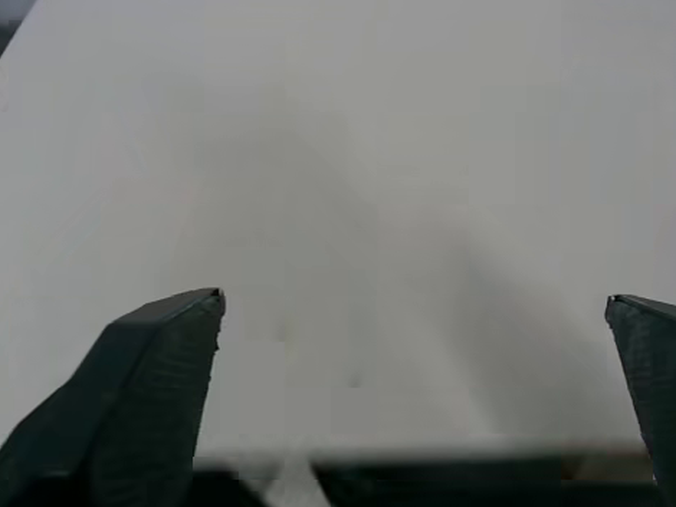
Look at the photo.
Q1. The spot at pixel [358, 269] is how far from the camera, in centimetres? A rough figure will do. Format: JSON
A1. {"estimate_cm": 16}

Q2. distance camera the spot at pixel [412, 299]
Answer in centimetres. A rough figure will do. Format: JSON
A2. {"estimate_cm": 15}

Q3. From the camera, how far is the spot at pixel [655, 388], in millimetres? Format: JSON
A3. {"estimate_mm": 81}

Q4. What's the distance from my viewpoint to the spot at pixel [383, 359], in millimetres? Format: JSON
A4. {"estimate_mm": 145}

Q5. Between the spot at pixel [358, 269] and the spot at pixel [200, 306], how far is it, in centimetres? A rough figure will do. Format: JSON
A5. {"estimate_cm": 8}

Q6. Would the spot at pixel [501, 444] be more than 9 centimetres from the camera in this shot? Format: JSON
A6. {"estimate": true}

